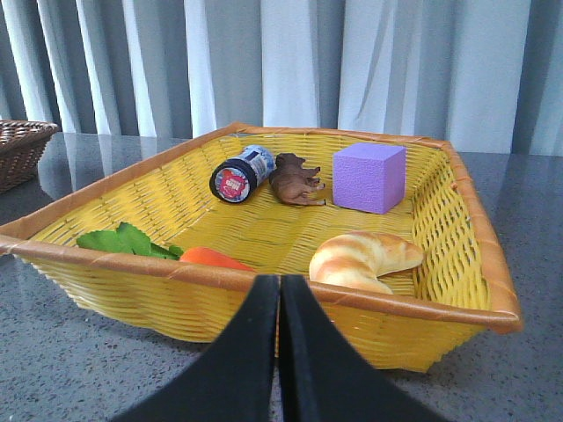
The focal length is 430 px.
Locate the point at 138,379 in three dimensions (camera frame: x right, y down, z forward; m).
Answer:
(-0.083, 0.107, 0.260)

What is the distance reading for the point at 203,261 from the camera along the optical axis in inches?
10.58

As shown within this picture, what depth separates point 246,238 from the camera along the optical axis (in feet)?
1.356

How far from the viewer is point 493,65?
2.166ft

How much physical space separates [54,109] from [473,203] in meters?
0.857

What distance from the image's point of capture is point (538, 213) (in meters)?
0.487

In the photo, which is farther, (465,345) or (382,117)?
(382,117)

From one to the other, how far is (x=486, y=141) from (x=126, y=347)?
2.087 feet

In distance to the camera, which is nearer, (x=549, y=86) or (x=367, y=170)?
(x=367, y=170)

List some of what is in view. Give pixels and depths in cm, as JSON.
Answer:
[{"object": "purple cube", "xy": [369, 177], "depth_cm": 45.1}, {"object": "yellow basket", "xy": [220, 303], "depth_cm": 22.3}, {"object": "carrot", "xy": [215, 258], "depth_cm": 27.5}, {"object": "croissant", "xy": [365, 259], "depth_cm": 30.2}, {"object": "small can", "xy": [239, 175], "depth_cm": 46.4}]

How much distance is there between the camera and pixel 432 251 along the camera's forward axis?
1.100 feet

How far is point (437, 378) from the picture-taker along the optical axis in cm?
25.7

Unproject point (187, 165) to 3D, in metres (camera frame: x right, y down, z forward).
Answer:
(-0.096, -0.037, 0.458)

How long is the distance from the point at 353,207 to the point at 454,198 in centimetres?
12.4

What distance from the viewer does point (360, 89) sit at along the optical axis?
71.2 cm

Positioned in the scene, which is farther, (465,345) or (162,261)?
(465,345)

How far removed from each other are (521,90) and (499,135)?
7.5 centimetres

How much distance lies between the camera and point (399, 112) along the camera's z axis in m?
0.726
